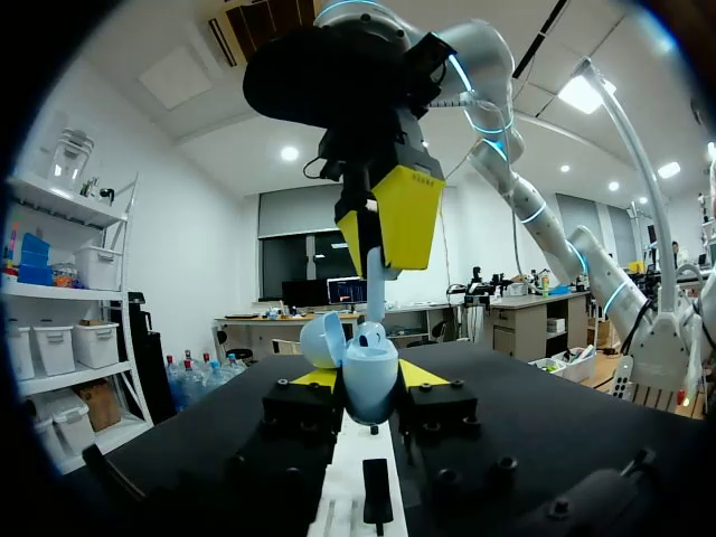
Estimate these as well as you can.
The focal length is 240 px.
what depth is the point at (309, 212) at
Roughly 3.19m from the viewpoint.
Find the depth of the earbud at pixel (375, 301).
Estimated at 0.10m.
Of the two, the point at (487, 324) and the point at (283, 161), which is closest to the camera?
Going with the point at (487, 324).
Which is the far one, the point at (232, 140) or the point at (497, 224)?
Probably the point at (497, 224).
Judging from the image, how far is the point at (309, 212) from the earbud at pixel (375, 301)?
approx 3.33m
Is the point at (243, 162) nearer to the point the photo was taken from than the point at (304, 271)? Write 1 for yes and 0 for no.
1
